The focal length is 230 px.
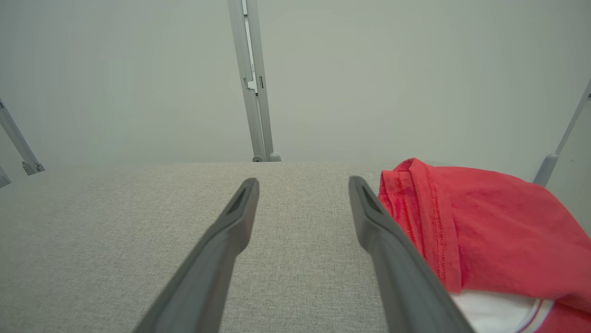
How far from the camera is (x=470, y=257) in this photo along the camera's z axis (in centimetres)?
18.8

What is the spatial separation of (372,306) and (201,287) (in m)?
0.207

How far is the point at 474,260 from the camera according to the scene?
0.186m

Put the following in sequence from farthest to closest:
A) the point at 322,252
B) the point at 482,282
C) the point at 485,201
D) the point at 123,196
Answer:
the point at 123,196
the point at 322,252
the point at 485,201
the point at 482,282

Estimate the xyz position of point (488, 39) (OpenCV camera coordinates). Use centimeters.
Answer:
(52.1, -34.1, 59.1)

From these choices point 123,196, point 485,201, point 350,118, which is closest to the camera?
point 485,201

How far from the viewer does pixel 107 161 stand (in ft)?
2.960

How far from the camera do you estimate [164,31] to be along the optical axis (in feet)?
2.169

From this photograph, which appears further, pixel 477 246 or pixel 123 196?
pixel 123 196

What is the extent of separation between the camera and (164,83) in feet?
2.413

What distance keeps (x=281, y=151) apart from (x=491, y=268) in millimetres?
693

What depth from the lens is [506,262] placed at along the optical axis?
17.7 centimetres

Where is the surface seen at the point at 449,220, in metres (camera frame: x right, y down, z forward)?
(0.140, 0.049, 0.205)

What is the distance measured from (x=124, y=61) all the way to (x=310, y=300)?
2.898 feet

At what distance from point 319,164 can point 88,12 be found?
83.8cm

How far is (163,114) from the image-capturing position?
2.586 ft

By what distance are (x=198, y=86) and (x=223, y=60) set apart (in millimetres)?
121

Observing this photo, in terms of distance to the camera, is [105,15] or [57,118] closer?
[105,15]

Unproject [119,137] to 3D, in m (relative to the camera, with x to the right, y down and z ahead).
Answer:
(-0.667, -0.108, 0.851)

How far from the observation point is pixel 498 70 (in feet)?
2.039

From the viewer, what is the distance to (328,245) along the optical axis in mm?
277

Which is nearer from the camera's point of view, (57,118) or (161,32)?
(161,32)

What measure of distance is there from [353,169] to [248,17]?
0.526 meters
